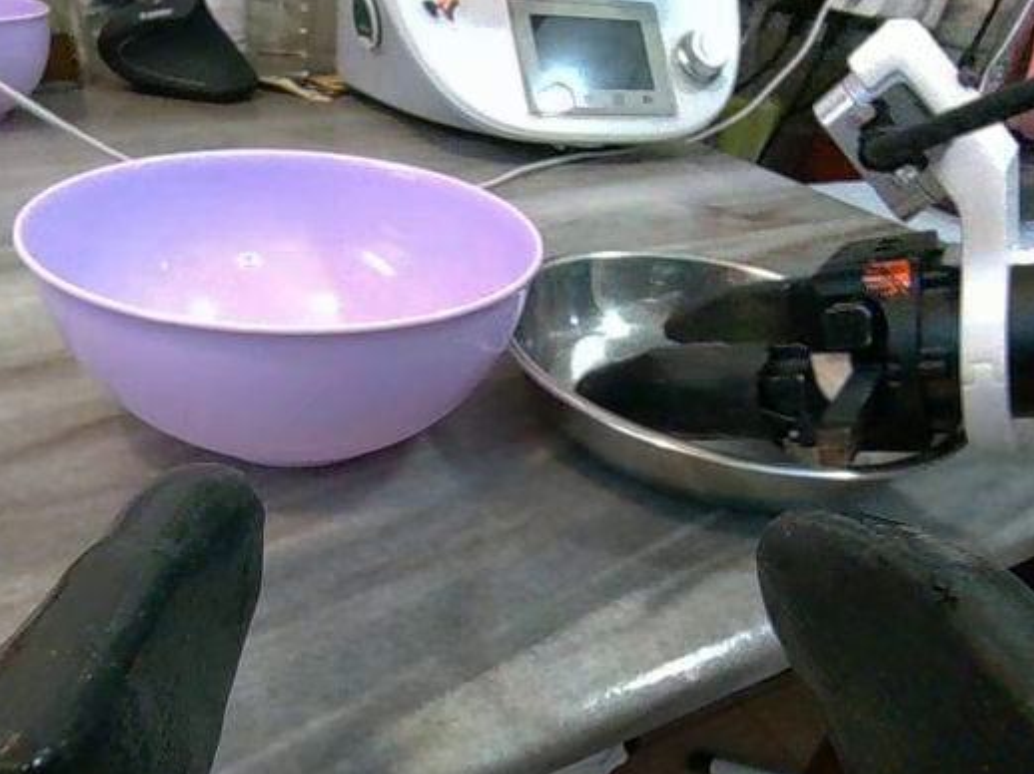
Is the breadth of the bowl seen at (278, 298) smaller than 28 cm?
Yes
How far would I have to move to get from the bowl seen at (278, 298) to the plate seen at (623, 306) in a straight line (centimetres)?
roughly 13.4 cm
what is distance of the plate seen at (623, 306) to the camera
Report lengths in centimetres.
Around 32.3 cm.
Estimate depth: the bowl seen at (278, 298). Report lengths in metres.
Somewhere near 0.290 m.
